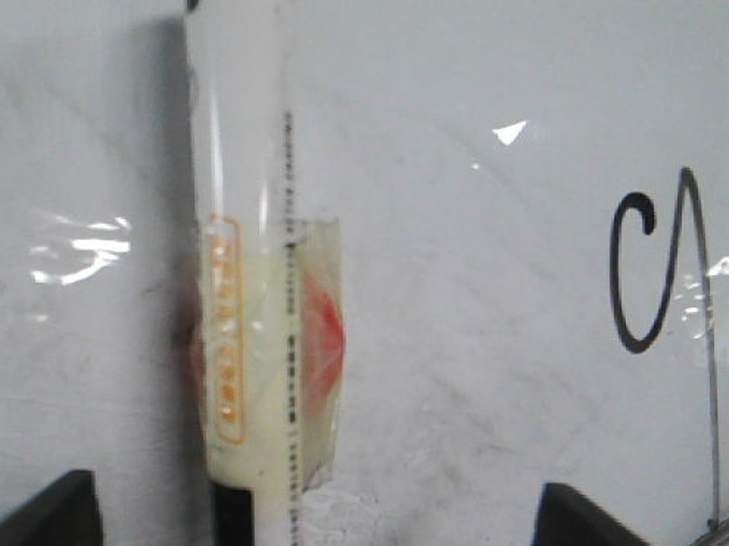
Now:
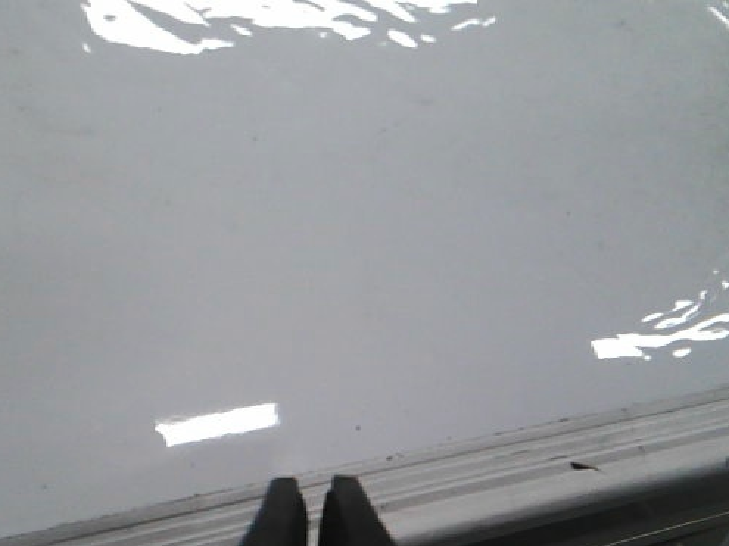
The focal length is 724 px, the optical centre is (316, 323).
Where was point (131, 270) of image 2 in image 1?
out of view
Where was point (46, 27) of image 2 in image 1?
out of view
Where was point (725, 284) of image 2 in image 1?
out of view
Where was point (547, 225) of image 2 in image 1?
out of view
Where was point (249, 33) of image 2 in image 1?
out of view
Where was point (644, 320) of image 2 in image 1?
out of view
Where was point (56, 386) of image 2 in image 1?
out of view
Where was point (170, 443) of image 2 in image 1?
out of view
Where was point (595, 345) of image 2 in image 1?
out of view
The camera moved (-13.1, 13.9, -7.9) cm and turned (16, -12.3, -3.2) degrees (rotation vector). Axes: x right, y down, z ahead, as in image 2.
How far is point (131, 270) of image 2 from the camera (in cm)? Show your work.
In image 1: out of view, so can't triangulate
Estimated depth ~ 15.2 cm
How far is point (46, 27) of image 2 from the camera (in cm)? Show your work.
In image 1: out of view, so can't triangulate
Estimated depth ~ 15.0 cm
